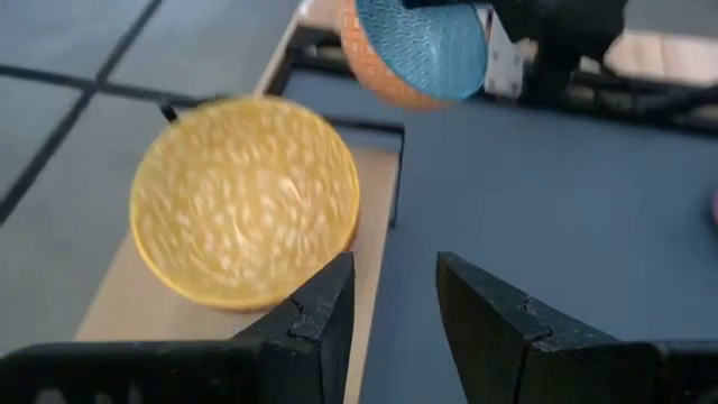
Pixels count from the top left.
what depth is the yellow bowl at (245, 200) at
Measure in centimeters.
22.5
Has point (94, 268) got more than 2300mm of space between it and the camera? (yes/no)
no
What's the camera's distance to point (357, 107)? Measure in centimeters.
50.2
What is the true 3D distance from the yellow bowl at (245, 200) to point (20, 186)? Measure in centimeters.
166.4
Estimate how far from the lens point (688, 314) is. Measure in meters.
0.358
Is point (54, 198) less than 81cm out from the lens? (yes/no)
no
